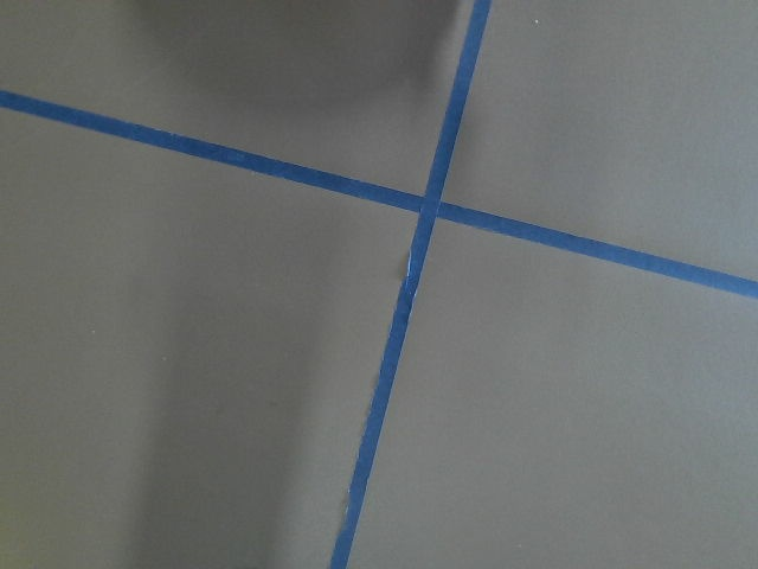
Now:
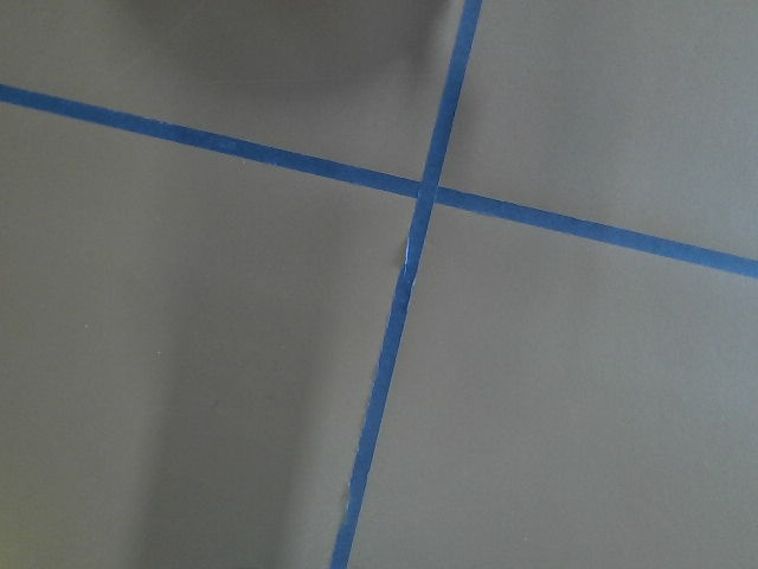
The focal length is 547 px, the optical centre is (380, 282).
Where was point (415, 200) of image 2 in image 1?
[417, 215]
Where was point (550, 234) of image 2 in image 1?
[547, 249]
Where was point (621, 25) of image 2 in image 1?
[618, 50]
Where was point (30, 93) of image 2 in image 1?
[42, 102]
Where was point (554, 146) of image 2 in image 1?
[553, 165]
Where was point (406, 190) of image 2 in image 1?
[409, 204]
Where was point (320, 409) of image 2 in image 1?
[321, 417]
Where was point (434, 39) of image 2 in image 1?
[438, 60]
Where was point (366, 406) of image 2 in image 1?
[367, 414]
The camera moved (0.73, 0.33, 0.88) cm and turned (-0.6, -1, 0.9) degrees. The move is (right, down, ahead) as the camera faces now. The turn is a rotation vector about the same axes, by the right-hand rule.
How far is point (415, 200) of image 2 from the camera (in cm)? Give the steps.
Same point in image 1: (417, 215)
Lens distortion: small
Corrected for the turn = (417, 215) rotated by (0.6, 1, -0.9) degrees = (426, 208)
Disparity in x = 426 - 415 = 11 px
Pixels from centre = 426 - 380 = 46 px
Depth = (focal length * move right - pixels from centre * move ahead) / disparity = (547 * 0.73 - 46 * 0.88) / 11 = (399.31 - 40.48) / 11 = 358.83 / 11 = 32.6 cm
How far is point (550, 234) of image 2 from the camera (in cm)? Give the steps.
Same point in image 1: (547, 249)
Lens distortion: small
Corrected for the turn = (547, 249) rotated by (0.6, 1, -0.9) degrees = (557, 240)
Disparity in x = 557 - 550 = 7 px, too small to triangulate
Depth: about 32.3 cm
